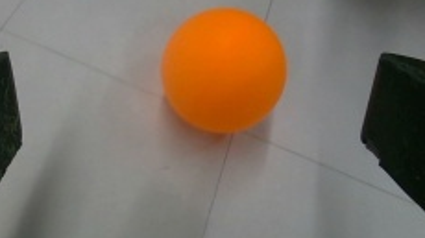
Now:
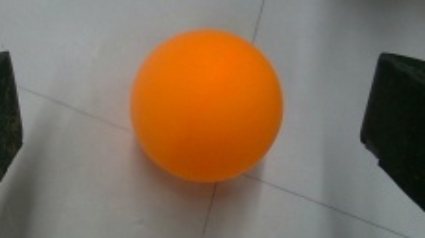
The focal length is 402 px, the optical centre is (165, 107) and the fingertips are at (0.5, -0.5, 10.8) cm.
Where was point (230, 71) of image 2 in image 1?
[244, 38]
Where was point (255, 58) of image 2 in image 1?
[266, 32]
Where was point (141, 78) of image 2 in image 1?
[171, 45]
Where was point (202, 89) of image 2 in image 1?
[221, 51]
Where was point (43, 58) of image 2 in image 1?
[87, 35]
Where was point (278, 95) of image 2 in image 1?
[282, 64]
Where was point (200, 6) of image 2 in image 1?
[218, 0]
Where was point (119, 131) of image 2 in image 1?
[149, 96]
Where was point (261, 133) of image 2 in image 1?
[267, 95]
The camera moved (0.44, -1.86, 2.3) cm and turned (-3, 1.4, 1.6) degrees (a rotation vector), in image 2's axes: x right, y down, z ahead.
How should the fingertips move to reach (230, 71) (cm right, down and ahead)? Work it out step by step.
Match in image 1: (244, 38)
Lens distortion: small
With the camera's turn undone = (244, 38) rotated by (3, -1.4, -1.6) degrees = (232, 14)
Disparity in y = 14 - 71 = -57 px
Pixels from centre = 14 - 107 = -93 px
Depth = (focal length * move down - pixels from centre * move ahead) / disparity = (402 * (-1.86) - (-93) * 2.3) / (-57) = (-747.72 - (-213.9)) / (-57) = -533.82 / (-57) = 9.4 cm
Right of the camera = (x - centre x) * depth / focal length = (230 - 165) * 9.4 / 402 = 1.5 cm
Down from the camera = (y - centre y) * depth / focal length = (71 - 107) * 9.4 / 402 = -0.8 cm
From the fingertips = (right, down, depth) - fingertips = (1.5, -0.8, 9.4) - (0.5, -0.5, 10.8) = (1.0, -0.3, -1.4) cm
Between the fingers? yes
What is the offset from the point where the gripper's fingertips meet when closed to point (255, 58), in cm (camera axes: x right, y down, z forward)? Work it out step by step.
Match in image 1: (266, 32)
Lens distortion: small
With the camera's turn undone = (266, 32) rotated by (3, -1.4, -1.6) degrees = (254, 8)
Disparity in y = 8 - 58 = -50 px
Pixels from centre = 8 - 107 = -99 px
Depth = (focal length * move down - pixels from centre * move ahead) / disparity = (402 * (-1.86) - (-99) * 2.3) / (-50) = (-747.72 - (-227.7)) / (-50) = -520.02 / (-50) = 10.4 cm
Right of the camera = (x - centre x) * depth / focal length = (255 - 165) * 10.4 / 402 = 2.3 cm
Down from the camera = (y - centre y) * depth / focal length = (58 - 107) * 10.4 / 402 = -1.3 cm
From the fingertips = (right, down, depth) - fingertips = (2.3, -1.3, 10.4) - (0.5, -0.5, 10.8) = (1.8, -0.8, -0.4) cm
Between the fingers? yes
